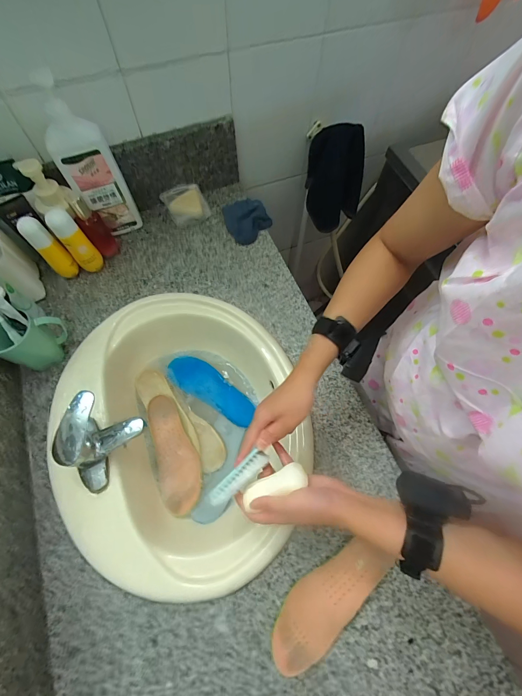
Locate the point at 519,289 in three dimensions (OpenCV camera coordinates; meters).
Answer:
(0.181, -0.041, 0.210)

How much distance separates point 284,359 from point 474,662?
0.51m

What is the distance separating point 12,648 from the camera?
1.238ft

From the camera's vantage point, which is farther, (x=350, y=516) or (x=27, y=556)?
(x=27, y=556)

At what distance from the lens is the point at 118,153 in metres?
0.59

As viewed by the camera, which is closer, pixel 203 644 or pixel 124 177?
pixel 203 644

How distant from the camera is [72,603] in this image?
44.4 centimetres

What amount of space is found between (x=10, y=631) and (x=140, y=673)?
17.9 cm

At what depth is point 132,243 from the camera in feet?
2.28

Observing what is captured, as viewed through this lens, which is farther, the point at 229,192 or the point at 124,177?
the point at 229,192

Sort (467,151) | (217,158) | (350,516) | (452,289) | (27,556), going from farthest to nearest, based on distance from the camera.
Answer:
(217,158)
(27,556)
(350,516)
(452,289)
(467,151)

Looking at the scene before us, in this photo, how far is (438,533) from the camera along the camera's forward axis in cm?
31.6

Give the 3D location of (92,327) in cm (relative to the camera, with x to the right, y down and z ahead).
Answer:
(-34.8, -4.2, 62.1)

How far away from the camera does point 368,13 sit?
587 mm

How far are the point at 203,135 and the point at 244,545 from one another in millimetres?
768

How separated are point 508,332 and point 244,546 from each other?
0.45 m

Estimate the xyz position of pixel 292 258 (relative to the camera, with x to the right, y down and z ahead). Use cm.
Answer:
(12.2, -34.8, 116.6)

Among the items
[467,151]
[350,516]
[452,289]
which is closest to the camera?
[467,151]

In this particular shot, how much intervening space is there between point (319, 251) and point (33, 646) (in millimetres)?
1218

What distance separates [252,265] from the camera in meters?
0.67

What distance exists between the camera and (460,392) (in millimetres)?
312

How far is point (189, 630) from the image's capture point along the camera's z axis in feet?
1.42

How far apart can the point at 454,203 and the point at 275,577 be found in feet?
1.75
